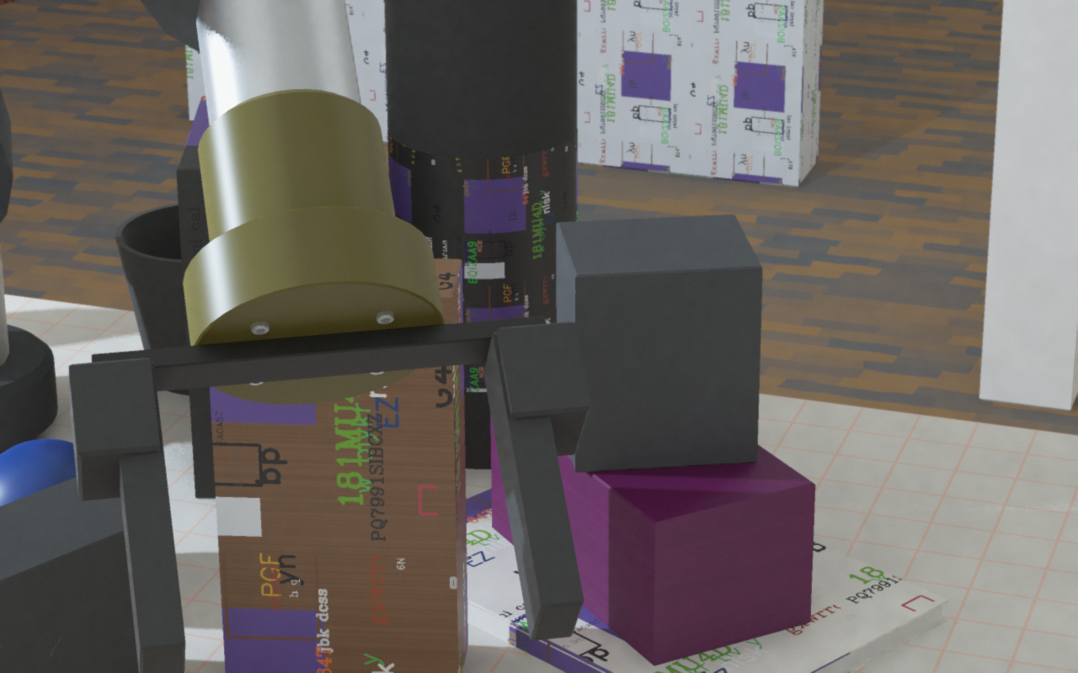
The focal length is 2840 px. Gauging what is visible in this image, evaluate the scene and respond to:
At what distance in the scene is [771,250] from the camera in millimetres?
3557

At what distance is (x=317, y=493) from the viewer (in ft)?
3.666

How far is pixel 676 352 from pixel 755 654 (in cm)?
12.7

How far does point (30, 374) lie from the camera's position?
4.456 ft

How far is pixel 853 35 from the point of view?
4400 millimetres

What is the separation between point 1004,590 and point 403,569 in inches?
10.72

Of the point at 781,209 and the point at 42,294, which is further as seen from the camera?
the point at 781,209

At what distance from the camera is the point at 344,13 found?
82.4 centimetres

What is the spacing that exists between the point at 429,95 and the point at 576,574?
0.558 m

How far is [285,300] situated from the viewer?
2.477ft

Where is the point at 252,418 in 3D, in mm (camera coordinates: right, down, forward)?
(-112, 32, 1107)

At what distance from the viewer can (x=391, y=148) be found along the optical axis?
130.8 centimetres

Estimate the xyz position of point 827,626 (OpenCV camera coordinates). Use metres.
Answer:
(0.119, 0.120, 1.175)

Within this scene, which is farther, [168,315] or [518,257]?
[168,315]

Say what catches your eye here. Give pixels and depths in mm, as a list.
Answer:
- box (664, 339): 1142 mm

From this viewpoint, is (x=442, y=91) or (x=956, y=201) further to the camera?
(x=956, y=201)

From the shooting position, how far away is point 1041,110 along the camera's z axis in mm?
2983

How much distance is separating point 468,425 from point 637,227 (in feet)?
0.628
